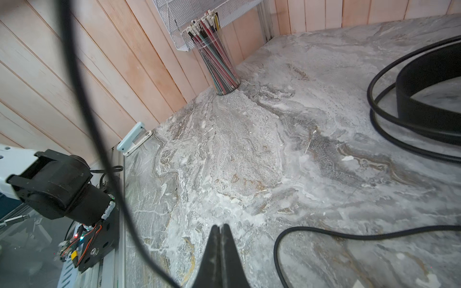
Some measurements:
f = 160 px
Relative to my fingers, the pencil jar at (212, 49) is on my left.
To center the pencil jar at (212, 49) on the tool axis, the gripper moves 0.01 m left and 0.10 m up.
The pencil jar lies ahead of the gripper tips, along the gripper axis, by 0.41 m.
